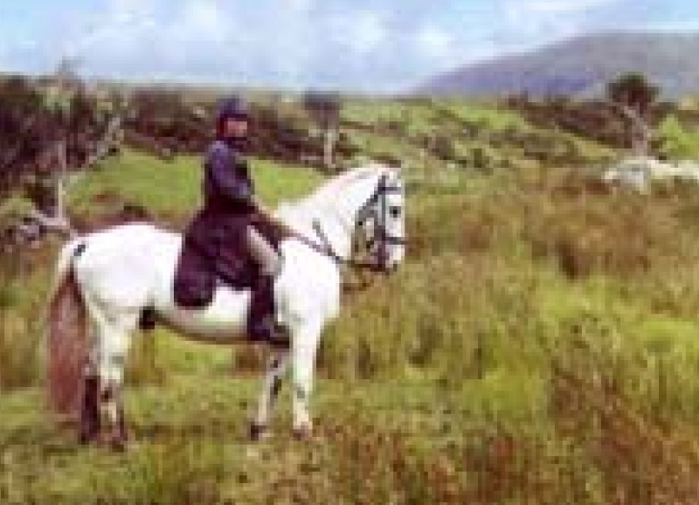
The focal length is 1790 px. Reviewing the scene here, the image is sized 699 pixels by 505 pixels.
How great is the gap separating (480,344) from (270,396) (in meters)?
2.85

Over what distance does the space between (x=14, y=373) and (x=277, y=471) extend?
197 inches

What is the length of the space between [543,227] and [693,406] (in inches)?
430

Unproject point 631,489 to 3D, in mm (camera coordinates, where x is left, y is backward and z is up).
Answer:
(-1184, -7520, -997)

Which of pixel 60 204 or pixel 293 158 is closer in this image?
pixel 60 204

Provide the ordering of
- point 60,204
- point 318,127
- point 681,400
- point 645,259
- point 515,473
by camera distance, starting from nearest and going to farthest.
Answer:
point 515,473, point 681,400, point 645,259, point 60,204, point 318,127

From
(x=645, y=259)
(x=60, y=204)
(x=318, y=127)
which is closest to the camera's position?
(x=645, y=259)

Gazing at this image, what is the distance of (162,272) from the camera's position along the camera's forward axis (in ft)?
37.9

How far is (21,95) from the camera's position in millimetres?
30645

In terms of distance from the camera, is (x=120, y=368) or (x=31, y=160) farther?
(x=31, y=160)

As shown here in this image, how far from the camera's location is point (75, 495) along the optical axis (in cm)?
1028

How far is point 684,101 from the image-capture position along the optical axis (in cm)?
5940

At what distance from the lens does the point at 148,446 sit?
10.0 meters

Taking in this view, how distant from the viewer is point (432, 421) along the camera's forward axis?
12.1 metres

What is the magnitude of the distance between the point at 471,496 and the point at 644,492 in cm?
99

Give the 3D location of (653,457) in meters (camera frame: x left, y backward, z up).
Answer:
(-1.27, -7.51, -0.86)

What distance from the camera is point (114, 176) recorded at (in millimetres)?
31999

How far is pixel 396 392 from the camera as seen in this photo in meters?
13.5

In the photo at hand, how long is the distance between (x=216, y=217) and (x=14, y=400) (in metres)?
3.48

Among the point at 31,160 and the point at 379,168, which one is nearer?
the point at 379,168

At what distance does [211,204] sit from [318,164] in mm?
25235

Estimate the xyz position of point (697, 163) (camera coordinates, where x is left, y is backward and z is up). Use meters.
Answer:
(-7.01, -36.09, 1.79)

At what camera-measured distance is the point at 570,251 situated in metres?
20.2
